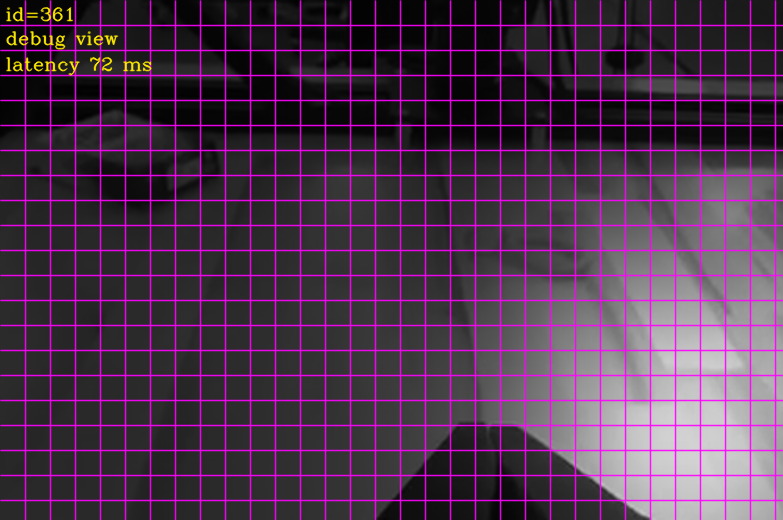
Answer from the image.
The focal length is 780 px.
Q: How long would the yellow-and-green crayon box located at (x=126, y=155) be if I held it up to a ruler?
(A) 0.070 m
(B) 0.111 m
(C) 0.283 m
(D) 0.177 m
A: (B) 0.111 m
